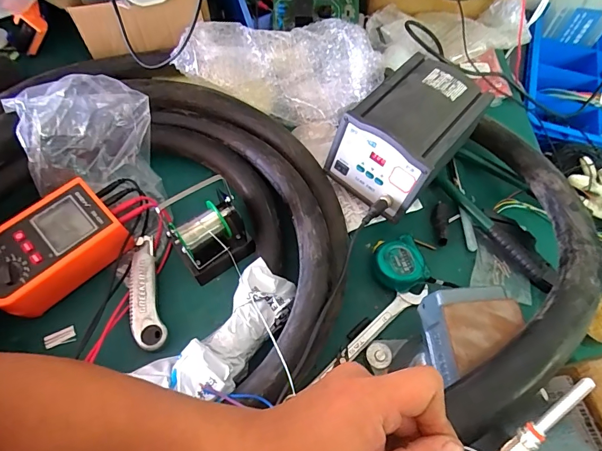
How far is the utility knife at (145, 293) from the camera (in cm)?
48.2
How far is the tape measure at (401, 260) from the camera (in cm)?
50.5
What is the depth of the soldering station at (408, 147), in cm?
51.8
